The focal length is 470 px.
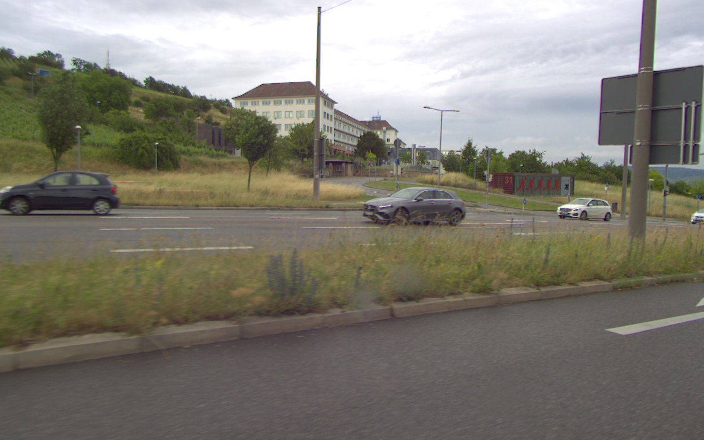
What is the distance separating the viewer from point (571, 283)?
322 inches

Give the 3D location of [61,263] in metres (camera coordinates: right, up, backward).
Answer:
(-4.01, -0.58, -6.30)

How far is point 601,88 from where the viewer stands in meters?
13.4

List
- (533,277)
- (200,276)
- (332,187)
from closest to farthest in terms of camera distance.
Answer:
(200,276) < (533,277) < (332,187)

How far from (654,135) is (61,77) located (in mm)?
31543

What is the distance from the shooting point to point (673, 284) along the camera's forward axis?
924cm

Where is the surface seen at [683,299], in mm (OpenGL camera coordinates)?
(5174, -1193, -7781)

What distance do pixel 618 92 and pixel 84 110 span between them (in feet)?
97.1

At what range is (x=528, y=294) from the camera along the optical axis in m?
7.57

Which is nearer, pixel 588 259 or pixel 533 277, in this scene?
pixel 533 277

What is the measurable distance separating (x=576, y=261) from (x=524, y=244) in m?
2.35

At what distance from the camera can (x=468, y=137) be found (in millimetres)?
80398

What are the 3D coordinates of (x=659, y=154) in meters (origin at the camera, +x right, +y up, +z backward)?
(7.87, 1.64, -12.56)

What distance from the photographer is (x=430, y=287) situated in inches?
266

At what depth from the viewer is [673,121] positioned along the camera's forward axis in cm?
1171

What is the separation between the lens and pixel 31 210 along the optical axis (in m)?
16.0

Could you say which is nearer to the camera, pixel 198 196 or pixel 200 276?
pixel 200 276

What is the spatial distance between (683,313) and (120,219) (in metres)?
13.4

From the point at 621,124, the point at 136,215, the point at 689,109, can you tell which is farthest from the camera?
the point at 136,215

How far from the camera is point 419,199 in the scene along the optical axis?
18.5 metres

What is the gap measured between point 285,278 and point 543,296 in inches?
177

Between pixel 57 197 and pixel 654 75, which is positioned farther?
pixel 57 197

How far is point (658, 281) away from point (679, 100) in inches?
207
